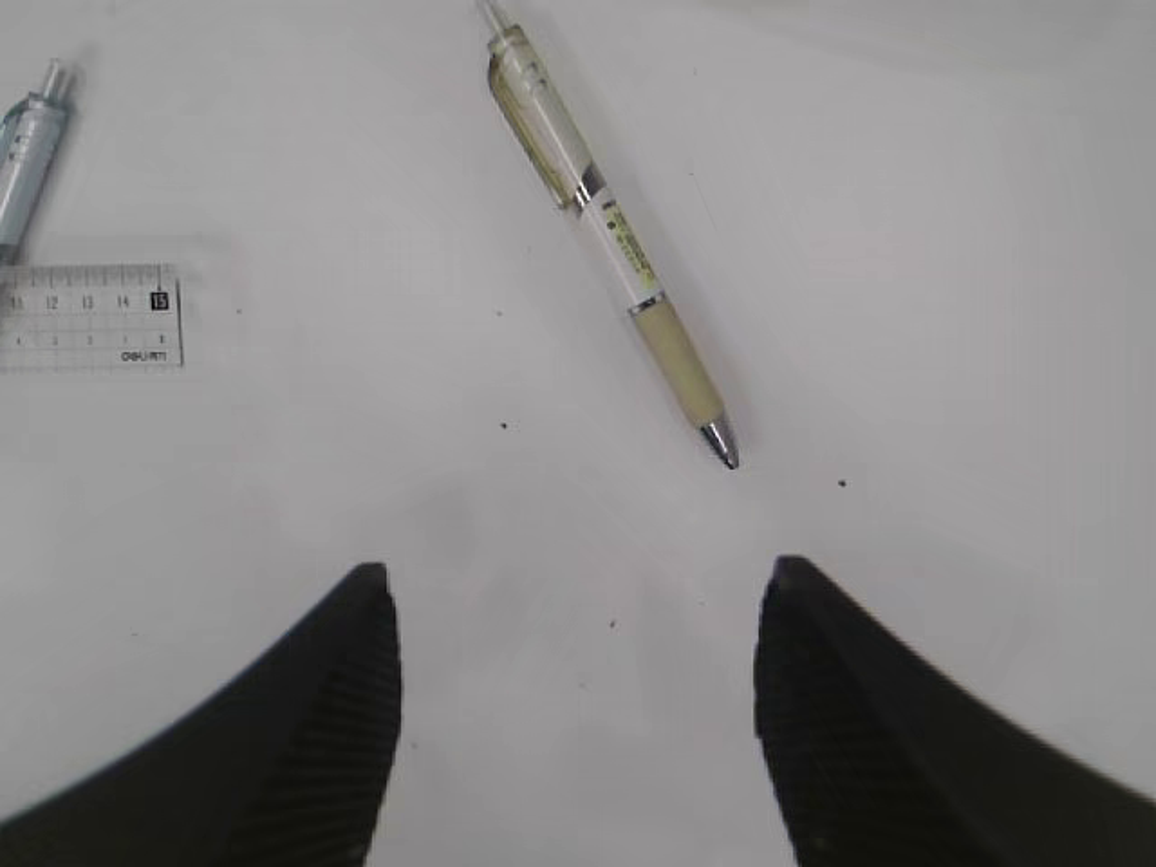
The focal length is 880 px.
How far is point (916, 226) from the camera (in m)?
0.255
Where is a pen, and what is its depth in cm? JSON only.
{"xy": [524, 91], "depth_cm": 24.2}
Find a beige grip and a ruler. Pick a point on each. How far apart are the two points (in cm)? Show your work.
Beige grip: at (660, 326), depth ≈ 24.8 cm
Ruler: at (69, 316), depth ≈ 24.8 cm
Gap across the image ≈ 16.4 cm
Depth gap = 24.8 − 24.8 = 0.0 cm
Distance = √(gap across the image² + depth gap²) = √(16.4² + 0.0²) = 16.4 cm
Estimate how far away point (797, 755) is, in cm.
10.3
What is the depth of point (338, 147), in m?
0.253
